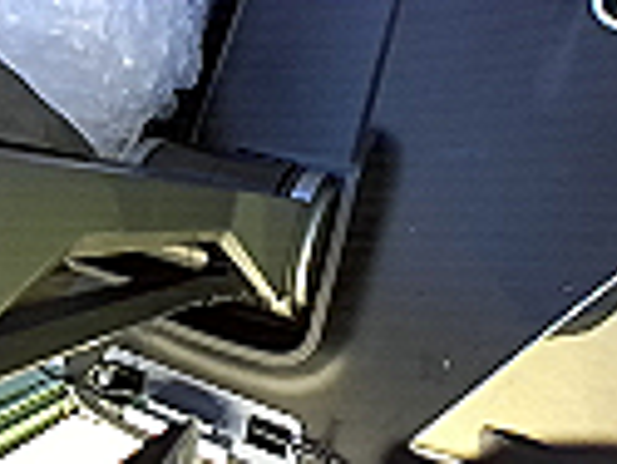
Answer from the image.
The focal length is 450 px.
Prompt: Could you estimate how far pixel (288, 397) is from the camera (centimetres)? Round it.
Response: 39

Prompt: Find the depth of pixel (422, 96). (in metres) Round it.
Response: 0.40

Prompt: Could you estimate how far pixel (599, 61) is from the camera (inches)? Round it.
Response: 15

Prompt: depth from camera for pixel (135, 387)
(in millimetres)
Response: 449

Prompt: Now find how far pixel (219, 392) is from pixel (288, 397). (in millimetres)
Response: 71

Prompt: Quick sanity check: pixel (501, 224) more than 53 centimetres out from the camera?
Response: no

